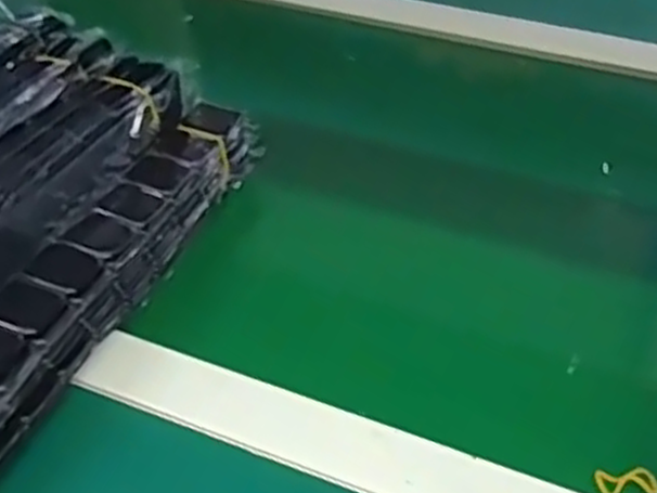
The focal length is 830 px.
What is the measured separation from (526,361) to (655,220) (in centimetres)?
14.8

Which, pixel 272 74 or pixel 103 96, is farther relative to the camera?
pixel 272 74

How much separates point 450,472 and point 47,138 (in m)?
0.32

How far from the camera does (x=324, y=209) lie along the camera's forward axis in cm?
66.7

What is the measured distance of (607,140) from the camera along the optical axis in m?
0.65

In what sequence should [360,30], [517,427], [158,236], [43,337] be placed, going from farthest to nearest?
[360,30] > [517,427] > [158,236] > [43,337]

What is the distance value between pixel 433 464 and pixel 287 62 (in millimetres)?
467

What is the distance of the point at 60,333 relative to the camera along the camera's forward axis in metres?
0.47

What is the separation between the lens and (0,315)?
0.47 metres

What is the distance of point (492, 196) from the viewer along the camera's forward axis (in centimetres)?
66.6

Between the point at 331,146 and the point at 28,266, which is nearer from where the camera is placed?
the point at 28,266

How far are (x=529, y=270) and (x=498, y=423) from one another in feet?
0.40

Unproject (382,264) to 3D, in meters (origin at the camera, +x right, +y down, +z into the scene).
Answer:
(0.044, 0.015, 0.672)

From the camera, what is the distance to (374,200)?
0.67 meters

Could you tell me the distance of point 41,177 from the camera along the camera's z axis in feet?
1.65

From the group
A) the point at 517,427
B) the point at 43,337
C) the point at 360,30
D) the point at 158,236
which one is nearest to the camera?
the point at 43,337

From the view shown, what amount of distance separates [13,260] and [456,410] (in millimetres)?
351

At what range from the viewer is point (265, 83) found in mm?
803

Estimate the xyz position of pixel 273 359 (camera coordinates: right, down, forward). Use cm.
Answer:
(-4.3, 8.9, 66.5)

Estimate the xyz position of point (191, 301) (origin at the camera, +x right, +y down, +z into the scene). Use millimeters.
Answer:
(-105, 42, 646)

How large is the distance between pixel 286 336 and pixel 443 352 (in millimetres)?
127

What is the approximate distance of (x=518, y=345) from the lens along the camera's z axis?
651mm

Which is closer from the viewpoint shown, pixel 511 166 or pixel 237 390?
pixel 237 390
